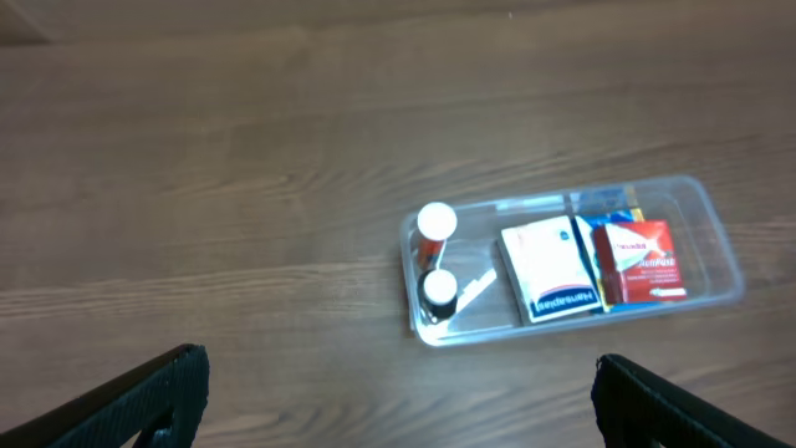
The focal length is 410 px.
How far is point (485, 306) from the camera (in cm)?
47.3
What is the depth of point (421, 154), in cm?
53.5
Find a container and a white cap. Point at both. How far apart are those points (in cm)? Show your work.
Container: pixel (703, 244), depth ≈ 44.9 cm
White cap: pixel (438, 215), depth ≈ 36.0 cm
Offset in the image plane ≈ 30.8 cm
Depth offset = 44.9 − 36.0 = 8.9 cm
Total distance = √(offset in the image plane² + depth offset²) = √(30.8² + 8.9²) = 32.1 cm
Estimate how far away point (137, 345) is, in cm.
45.7
